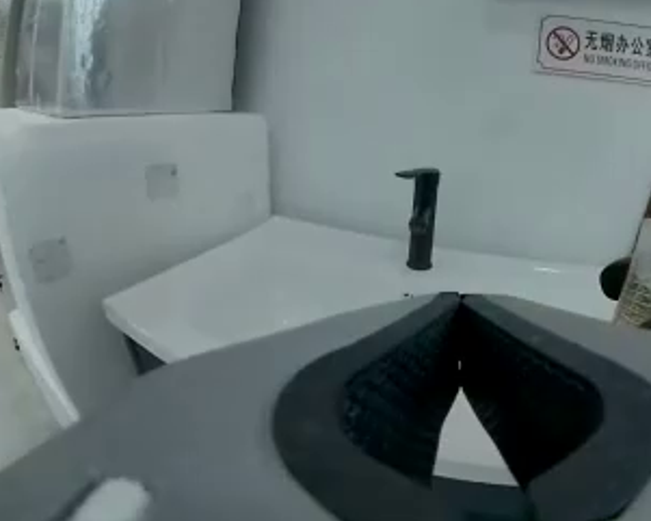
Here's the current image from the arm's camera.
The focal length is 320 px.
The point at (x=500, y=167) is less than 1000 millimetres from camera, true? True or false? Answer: true
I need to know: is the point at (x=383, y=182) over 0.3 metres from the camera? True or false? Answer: true
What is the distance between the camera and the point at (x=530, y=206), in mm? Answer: I'd say 516 millimetres.
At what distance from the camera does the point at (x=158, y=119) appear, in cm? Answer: Looks like 52.9 centimetres.
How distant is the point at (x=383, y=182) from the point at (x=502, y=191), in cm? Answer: Looks like 24.0 centimetres.
